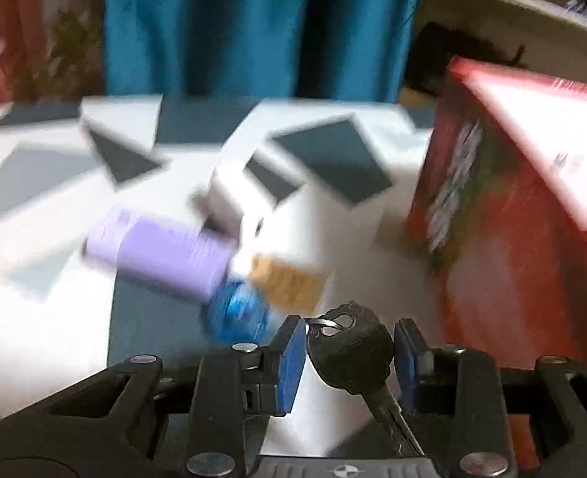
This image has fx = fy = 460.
Q1. Figure out whether pixel (556, 411) or pixel (23, 380) is nearer the camera.
A1. pixel (556, 411)

Q2. Distance of pixel (54, 213) from the lens?
A2. 311 millimetres

Q3. whats closer to the camera pixel (77, 45) or pixel (77, 288)
A3. pixel (77, 288)

